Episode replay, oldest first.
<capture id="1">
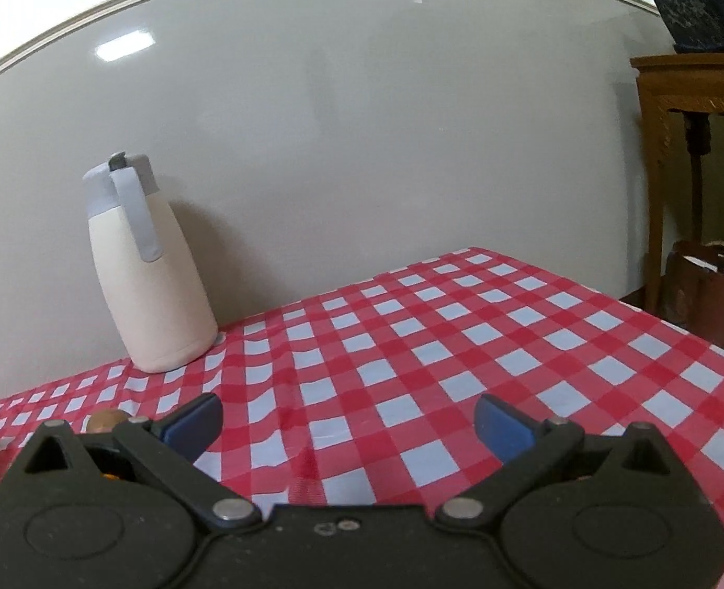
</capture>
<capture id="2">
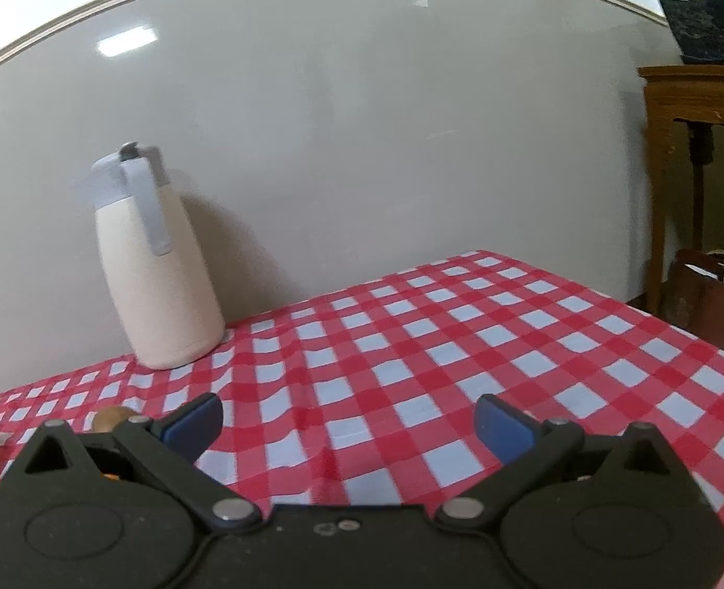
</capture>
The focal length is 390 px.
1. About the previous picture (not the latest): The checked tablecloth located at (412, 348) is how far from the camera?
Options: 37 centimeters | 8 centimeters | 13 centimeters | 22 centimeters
37 centimeters
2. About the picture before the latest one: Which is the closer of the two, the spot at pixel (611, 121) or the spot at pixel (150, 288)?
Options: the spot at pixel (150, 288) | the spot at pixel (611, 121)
the spot at pixel (150, 288)
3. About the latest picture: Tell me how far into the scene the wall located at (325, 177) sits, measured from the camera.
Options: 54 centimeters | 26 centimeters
54 centimeters
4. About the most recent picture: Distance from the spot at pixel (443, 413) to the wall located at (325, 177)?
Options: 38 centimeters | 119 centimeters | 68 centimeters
38 centimeters
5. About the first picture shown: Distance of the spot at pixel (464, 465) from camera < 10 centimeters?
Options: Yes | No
No
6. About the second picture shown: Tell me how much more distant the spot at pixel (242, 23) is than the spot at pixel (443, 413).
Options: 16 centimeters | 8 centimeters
16 centimeters
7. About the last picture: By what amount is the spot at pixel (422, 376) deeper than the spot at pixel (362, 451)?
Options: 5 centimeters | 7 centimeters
7 centimeters
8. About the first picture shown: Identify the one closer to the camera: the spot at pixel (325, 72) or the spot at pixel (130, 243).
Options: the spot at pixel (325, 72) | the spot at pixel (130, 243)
the spot at pixel (130, 243)
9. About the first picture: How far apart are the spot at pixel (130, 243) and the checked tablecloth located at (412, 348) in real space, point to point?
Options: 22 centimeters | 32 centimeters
32 centimeters
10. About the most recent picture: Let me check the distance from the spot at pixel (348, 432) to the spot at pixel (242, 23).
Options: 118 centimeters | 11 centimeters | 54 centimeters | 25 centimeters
54 centimeters
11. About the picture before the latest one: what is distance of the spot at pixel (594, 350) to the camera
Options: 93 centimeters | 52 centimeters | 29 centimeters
29 centimeters
